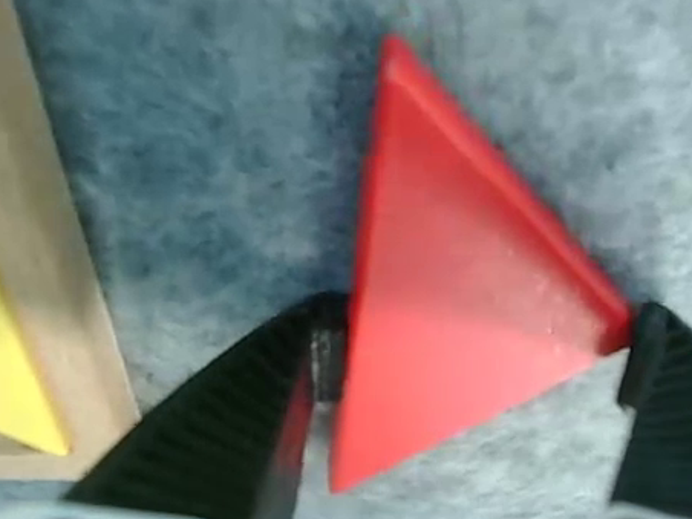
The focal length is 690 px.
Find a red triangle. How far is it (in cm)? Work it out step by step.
Pixel: (481, 306)
Edge pixels: (358, 263), (617, 294)
Apparent span = √((617 - 358)² + (294 - 263)²) = 261 px
Real span ≈ 4.1 cm
Depth = focal length · real span / apparent span = 690 · 4.1 / 261 = 10.8 cm
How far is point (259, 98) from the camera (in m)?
0.090
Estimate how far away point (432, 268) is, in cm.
9.9
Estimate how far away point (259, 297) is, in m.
0.113
